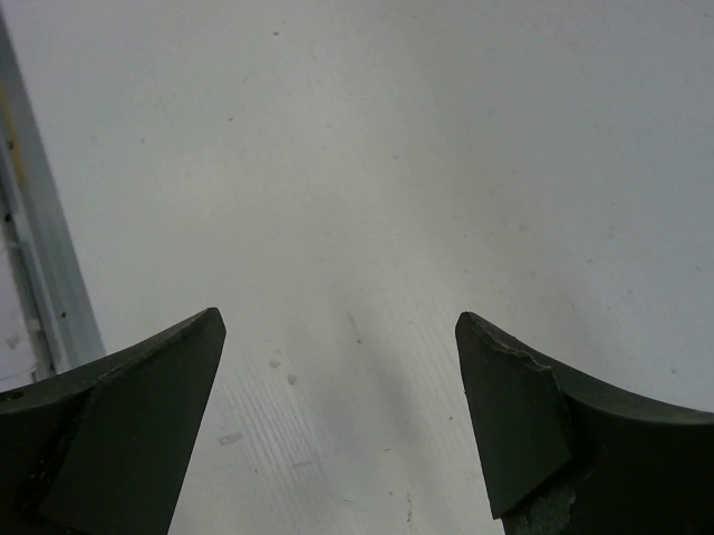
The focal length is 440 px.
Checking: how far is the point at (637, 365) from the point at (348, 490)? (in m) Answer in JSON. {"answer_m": 0.192}
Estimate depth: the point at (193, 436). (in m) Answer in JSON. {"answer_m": 0.125}
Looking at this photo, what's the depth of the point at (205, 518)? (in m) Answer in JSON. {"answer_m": 0.256}
